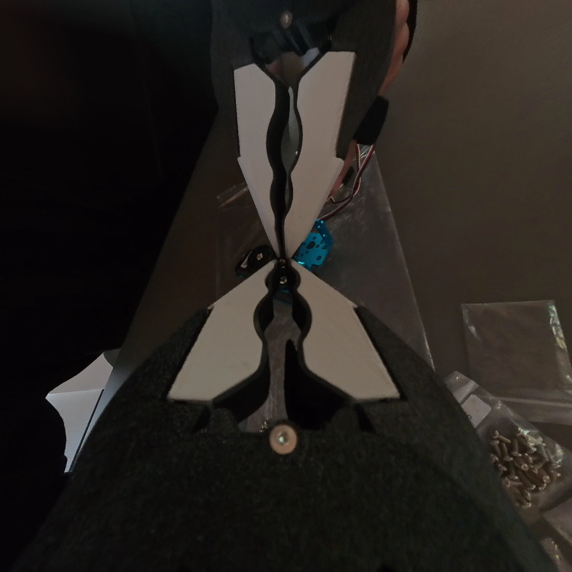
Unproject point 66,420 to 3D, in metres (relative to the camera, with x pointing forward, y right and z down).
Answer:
(1.330, -1.217, 0.744)

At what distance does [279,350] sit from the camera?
19.7 cm

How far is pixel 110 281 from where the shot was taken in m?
0.276

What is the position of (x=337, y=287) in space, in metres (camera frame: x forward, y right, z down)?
(0.188, 0.041, 0.001)

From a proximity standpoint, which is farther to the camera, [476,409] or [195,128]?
[195,128]

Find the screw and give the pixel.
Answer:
[281, 261]

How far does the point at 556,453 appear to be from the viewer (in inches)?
4.40

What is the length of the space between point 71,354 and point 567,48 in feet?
1.595

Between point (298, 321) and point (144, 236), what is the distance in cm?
27.7

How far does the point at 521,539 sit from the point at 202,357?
0.078 m

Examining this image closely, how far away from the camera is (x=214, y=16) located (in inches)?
4.74

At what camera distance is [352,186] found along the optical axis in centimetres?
20.4

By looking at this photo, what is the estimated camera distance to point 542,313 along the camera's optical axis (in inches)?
5.03

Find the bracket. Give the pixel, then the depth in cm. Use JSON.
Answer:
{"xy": [312, 247], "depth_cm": 17.7}

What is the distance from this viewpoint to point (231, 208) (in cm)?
27.4

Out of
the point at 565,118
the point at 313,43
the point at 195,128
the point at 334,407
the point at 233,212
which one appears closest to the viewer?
the point at 334,407

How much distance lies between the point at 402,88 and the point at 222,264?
8.99 inches

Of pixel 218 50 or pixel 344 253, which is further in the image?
pixel 344 253

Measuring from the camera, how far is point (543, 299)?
12.9 cm
